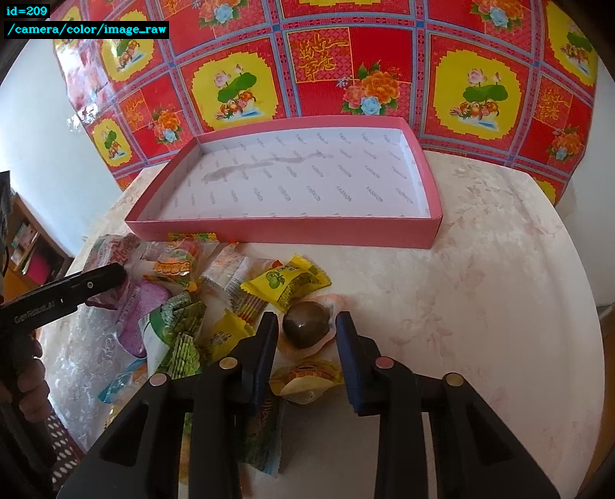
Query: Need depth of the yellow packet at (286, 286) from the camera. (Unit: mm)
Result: 134
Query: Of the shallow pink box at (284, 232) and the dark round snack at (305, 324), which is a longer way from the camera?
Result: shallow pink box
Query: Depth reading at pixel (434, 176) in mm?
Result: 205
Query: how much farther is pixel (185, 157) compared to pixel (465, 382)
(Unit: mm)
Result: 207
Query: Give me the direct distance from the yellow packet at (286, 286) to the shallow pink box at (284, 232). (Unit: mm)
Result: 45
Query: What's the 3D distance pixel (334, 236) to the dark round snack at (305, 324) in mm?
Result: 67
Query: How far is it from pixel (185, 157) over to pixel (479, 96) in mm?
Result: 373
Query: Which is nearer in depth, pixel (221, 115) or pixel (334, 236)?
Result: pixel (334, 236)
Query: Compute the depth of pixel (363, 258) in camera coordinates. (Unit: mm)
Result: 160
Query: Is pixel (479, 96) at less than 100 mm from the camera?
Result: No
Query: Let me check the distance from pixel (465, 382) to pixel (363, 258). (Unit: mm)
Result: 110
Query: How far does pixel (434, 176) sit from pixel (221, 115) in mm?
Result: 273
